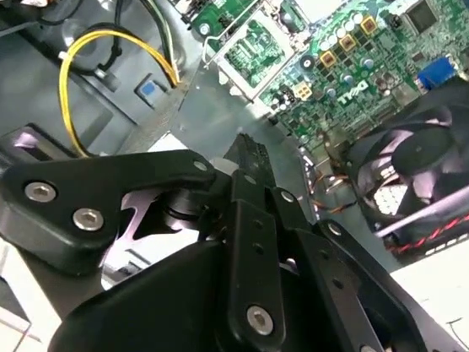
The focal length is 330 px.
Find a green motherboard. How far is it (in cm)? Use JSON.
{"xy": [342, 51], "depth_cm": 26.6}
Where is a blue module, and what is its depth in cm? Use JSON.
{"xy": [439, 72], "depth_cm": 26.3}
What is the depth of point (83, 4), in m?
0.271
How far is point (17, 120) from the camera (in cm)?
23.4
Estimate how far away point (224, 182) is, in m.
0.122
